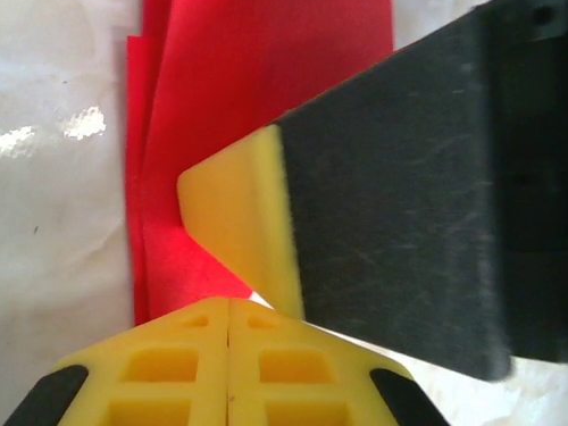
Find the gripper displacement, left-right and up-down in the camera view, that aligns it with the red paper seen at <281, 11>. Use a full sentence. Lining the jaws up with the red paper seen at <281, 11> requires a translation of 1.4 centimetres to the right and 5.3 centimetres up.
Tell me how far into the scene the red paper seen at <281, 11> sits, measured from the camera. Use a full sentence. The estimated depth of the red paper seen at <281, 11> from the camera is 12.8 centimetres.
